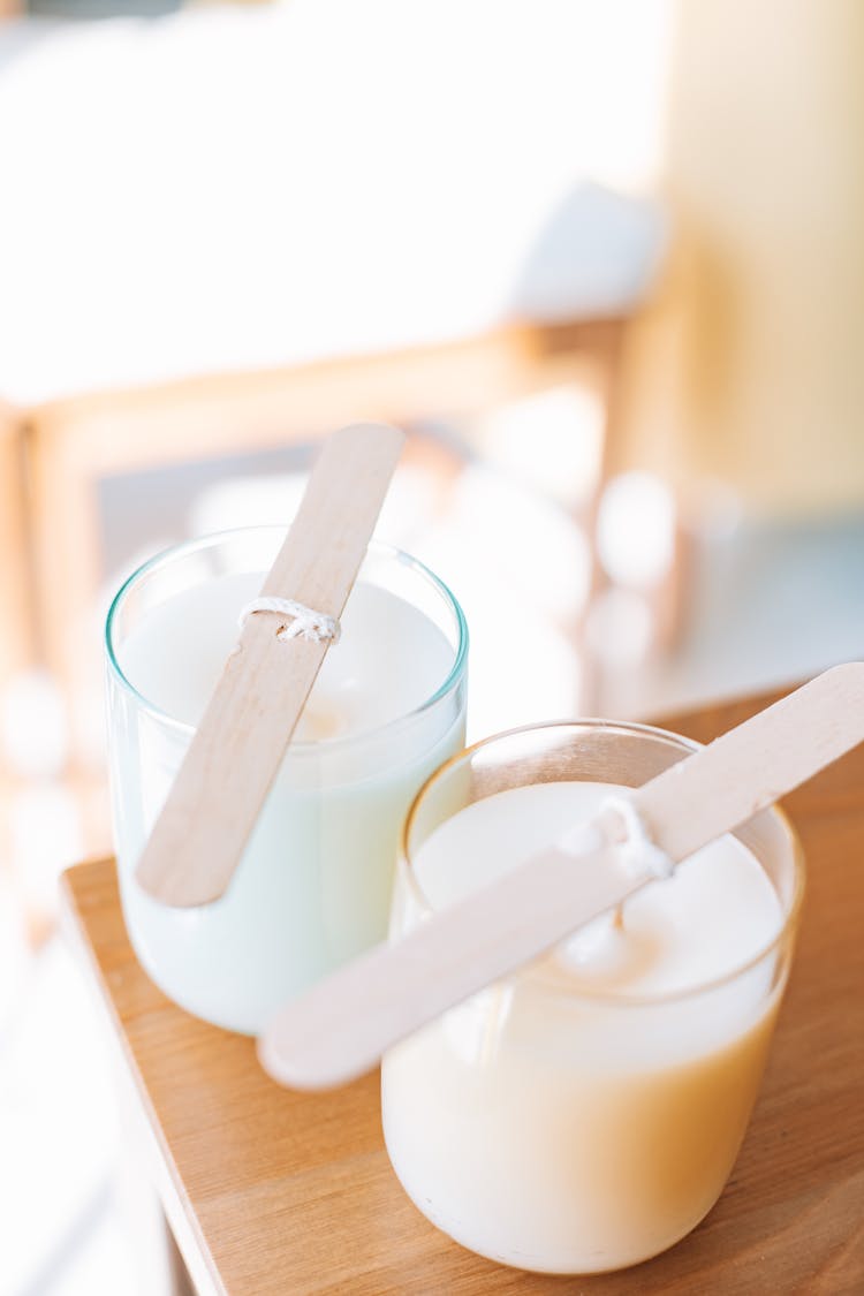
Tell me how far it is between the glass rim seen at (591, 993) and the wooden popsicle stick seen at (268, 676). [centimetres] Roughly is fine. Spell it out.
eleven centimetres
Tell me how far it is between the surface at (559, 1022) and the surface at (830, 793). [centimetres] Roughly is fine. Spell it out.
twenty-four centimetres
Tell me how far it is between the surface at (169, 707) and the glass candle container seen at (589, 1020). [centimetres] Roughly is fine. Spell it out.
thirteen centimetres
